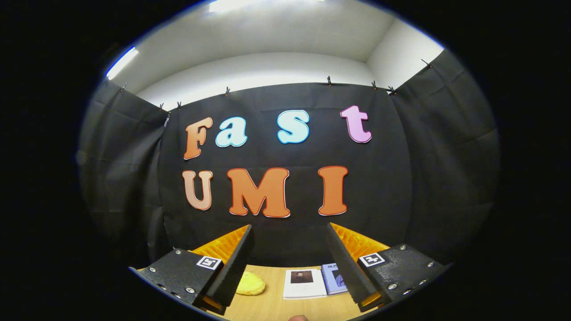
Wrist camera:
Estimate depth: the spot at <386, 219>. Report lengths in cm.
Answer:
78.7cm
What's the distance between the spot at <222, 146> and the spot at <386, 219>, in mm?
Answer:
1338mm
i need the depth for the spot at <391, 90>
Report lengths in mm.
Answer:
1167mm
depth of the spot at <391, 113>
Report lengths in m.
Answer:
1.031m
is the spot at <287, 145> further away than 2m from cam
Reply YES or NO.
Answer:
NO
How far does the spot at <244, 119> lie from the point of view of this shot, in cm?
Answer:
106.8cm
